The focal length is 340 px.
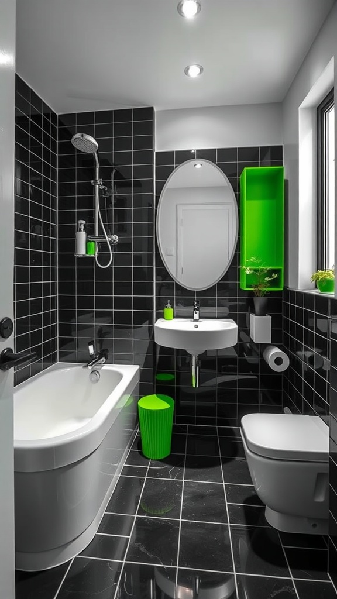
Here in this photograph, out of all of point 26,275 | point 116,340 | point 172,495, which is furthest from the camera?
point 116,340

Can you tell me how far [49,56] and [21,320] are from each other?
154 centimetres

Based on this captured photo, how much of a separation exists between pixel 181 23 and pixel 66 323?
202cm

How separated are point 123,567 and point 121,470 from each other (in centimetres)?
68

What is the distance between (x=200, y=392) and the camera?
2559 mm

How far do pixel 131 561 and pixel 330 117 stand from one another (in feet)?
8.04

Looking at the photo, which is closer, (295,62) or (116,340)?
(295,62)

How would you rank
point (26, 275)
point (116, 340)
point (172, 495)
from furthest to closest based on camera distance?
point (116, 340), point (26, 275), point (172, 495)

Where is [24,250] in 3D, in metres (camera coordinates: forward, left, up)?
(2.12, 0.91, 0.31)

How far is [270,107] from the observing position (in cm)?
242

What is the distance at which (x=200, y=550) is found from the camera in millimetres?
1442

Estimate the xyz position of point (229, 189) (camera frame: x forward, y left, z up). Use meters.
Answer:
(2.48, -0.45, 0.81)

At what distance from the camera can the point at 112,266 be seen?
2.54 metres

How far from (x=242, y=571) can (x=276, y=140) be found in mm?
2526

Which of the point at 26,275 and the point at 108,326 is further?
the point at 108,326

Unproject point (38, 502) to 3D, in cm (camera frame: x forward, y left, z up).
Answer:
(132, 51, -79)

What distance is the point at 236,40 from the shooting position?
1770 millimetres

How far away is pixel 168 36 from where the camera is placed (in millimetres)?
1747

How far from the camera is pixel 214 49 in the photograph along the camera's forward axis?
1.84 m

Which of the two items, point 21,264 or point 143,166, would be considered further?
point 143,166

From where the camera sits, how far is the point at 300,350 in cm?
204

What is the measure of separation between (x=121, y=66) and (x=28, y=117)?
68 centimetres

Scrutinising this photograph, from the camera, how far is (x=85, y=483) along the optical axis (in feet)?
4.67
